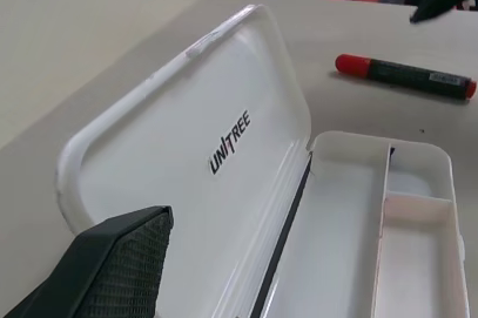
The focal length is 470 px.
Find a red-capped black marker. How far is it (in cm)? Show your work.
Location: (362, 67)
Edge pixels: (335, 61), (474, 91)
Size in the image = sqrt((474 - 335)^2 + (91 - 61)^2) = 142 px
Physical size: about 13.6 cm
Depth = focal length * physical size / size in the image = 470 * 13.6 / 142 = 45.0 cm
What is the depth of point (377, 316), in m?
0.219
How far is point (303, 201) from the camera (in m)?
0.286
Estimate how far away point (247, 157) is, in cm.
24.5
